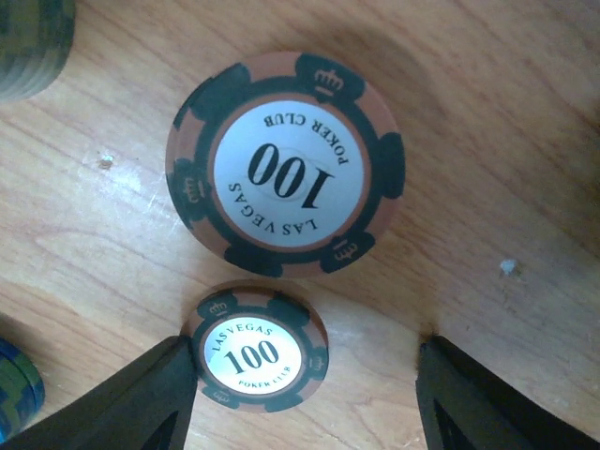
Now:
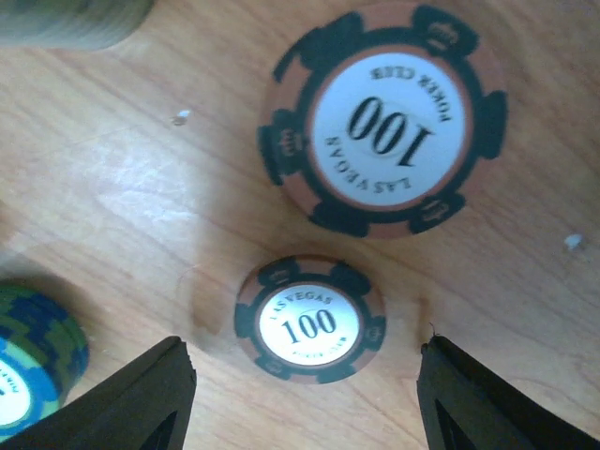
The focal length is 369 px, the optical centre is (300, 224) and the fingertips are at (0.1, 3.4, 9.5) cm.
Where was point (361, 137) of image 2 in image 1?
[262, 182]
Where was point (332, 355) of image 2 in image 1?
[278, 384]
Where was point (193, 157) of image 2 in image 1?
[122, 199]
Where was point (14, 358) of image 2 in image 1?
out of view
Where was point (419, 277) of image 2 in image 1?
[358, 306]
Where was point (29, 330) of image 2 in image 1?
out of view
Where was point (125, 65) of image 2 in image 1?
[46, 113]
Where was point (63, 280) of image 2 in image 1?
[11, 319]
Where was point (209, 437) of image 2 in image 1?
out of view
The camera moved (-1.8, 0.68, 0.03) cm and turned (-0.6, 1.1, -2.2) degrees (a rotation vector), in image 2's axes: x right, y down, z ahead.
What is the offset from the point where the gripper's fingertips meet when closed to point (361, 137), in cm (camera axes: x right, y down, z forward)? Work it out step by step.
Same point in image 1: (262, 182)
Lens distortion: small
Without the rotation = (262, 182) rotated by (0.6, -1.1, 2.2) degrees = (256, 176)
Parallax in x = 256 - 361 = -105 px
Pixels from centre = 256 - 300 = -44 px
Depth = (focal length * move right - pixels from centre * move ahead) / parallax = (369 * (-1.8) - (-44) * 0.03) / (-105) = (-664.2 - (-1.32)) / (-105) = -662.88 / (-105) = 6.3 cm
Right of the camera = (x - centre x) * depth / focal length = (361 - 300) * 6.3 / 369 = 1.0 cm
Down from the camera = (y - centre y) * depth / focal length = (137 - 224) * 6.3 / 369 = -1.5 cm
From the fingertips = (right, down, depth) - fingertips = (1.0, -1.5, 6.3) - (0.1, 3.4, 9.5) = (0.9, -4.9, -3.2) cm
Is that point where the fingertips would close? no
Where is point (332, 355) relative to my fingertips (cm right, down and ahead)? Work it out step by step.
Same point in image 1: (278, 384)
Lens distortion: small
Without the rotation = (278, 384) rotated by (0.6, -1.1, 2.2) degrees = (265, 379)
Parallax in x = 265 - 332 = -67 px
Pixels from centre = 265 - 300 = -35 px
Depth = (focal length * move right - pixels from centre * move ahead) / parallax = (369 * (-1.8) - (-35) * 0.03) / (-67) = (-664.2 - (-1.05)) / (-67) = -663.15 / (-67) = 9.9 cm
Right of the camera = (x - centre x) * depth / focal length = (332 - 300) * 9.9 / 369 = 0.9 cm
Down from the camera = (y - centre y) * depth / focal length = (355 - 224) * 9.9 / 369 = 3.5 cm
From the fingertips = (right, down, depth) - fingertips = (0.9, 3.5, 9.9) - (0.1, 3.4, 9.5) = (0.8, 0.1, 0.4) cm
Is that point where the fingertips would close? yes
